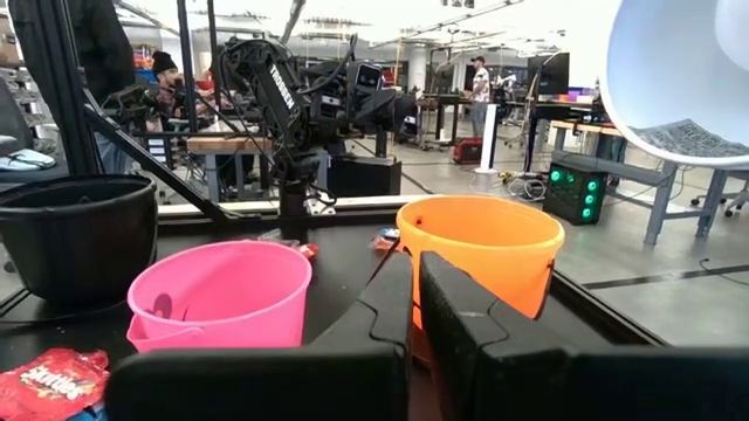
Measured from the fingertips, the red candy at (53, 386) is 36.3 cm away.
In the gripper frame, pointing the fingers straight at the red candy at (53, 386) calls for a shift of 27.5 cm left and 19.1 cm down.
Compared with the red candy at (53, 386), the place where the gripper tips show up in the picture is higher.
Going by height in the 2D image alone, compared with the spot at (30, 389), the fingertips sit higher.
